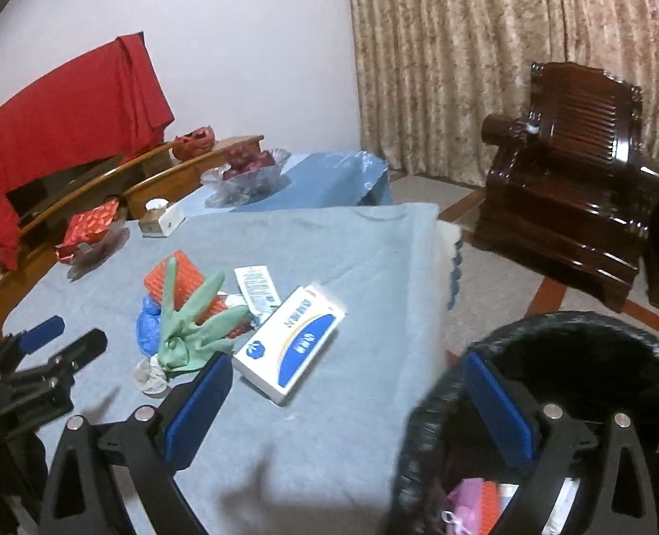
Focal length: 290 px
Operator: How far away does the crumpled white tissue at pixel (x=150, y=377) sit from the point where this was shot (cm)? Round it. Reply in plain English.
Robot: The crumpled white tissue at pixel (x=150, y=377) appears at a camera distance of 25 cm.
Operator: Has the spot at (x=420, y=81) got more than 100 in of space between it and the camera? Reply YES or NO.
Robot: NO.
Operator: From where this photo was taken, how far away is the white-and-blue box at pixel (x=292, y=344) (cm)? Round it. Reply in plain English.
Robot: From the viewpoint of this photo, the white-and-blue box at pixel (x=292, y=344) is 25 cm away.
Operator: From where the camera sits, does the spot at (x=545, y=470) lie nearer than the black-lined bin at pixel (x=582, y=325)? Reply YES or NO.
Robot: YES.
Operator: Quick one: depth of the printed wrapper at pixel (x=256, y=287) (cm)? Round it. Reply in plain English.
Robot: The camera sees the printed wrapper at pixel (x=256, y=287) at a depth of 35 cm.
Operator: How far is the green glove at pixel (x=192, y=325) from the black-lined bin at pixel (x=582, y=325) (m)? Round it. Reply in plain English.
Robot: The vector from the green glove at pixel (x=192, y=325) to the black-lined bin at pixel (x=582, y=325) has a length of 0.40 m.
